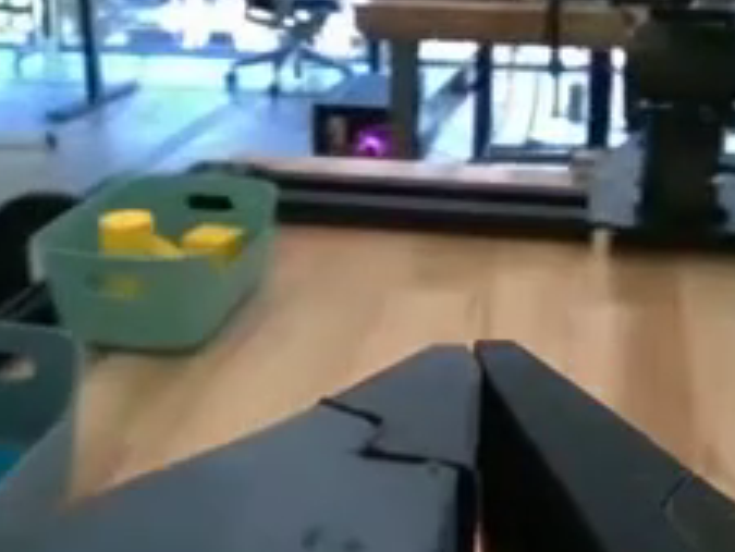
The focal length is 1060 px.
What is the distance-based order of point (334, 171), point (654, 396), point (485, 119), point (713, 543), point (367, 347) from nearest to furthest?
point (713, 543), point (654, 396), point (367, 347), point (334, 171), point (485, 119)

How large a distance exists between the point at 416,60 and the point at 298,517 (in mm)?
2049

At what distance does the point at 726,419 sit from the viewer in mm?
516

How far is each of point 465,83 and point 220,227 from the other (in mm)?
2656

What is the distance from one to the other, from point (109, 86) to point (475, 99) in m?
2.37

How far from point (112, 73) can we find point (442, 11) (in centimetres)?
328.1

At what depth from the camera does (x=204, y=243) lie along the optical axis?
26.07 inches

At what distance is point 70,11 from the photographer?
477.0 cm

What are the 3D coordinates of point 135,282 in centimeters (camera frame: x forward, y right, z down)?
(56.5, -12.3, 0.3)

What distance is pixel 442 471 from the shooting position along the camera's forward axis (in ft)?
0.25

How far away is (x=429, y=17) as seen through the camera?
198.3 centimetres

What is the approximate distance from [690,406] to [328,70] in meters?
4.55

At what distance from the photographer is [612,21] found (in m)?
1.90

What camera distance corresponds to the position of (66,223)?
625 millimetres

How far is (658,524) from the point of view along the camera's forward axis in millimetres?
68

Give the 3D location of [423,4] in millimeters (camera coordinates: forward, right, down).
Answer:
(2020, 108, -525)

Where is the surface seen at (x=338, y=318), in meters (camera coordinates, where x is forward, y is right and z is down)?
(0.628, -0.017, 0.024)

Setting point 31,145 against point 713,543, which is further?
point 31,145

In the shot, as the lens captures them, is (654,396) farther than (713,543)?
Yes

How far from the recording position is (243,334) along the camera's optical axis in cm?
60.8

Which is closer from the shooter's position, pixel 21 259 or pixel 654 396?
pixel 654 396

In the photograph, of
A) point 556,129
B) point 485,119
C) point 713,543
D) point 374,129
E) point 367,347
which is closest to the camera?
point 713,543

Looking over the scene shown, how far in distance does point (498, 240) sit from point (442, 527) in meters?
0.70
